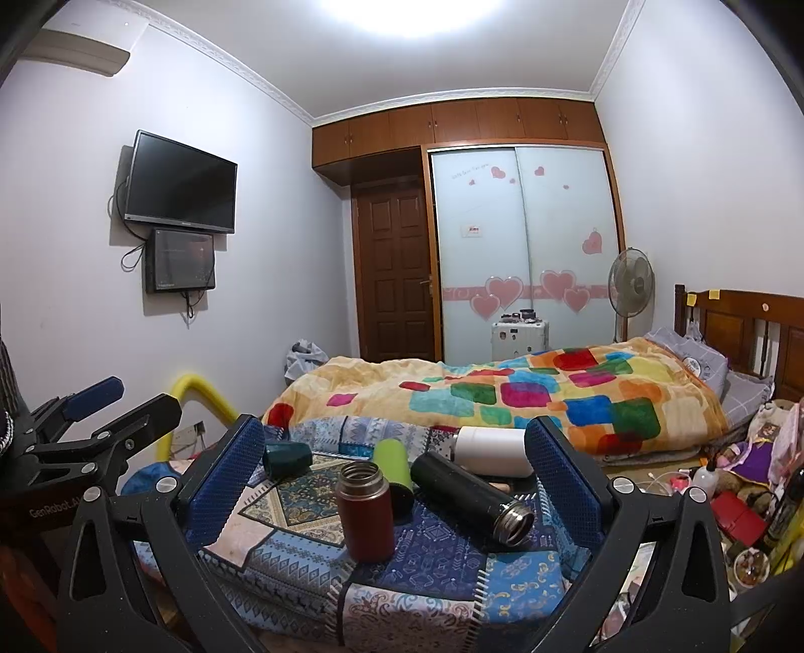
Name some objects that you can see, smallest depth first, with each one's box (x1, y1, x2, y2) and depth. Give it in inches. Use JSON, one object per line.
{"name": "red thermos bottle", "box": [335, 461, 394, 563], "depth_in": 11.3}
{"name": "black thermos bottle", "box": [411, 452, 535, 546], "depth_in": 11.5}
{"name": "white bottle", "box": [453, 426, 533, 478], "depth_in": 17.9}
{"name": "colorful blanket", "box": [263, 338, 728, 455], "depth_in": 28.9}
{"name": "black wall-mounted television", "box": [124, 130, 237, 233], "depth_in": 41.2}
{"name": "electric fan", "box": [608, 248, 655, 320], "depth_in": 57.0}
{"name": "white suitcase", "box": [491, 320, 549, 362], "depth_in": 73.9}

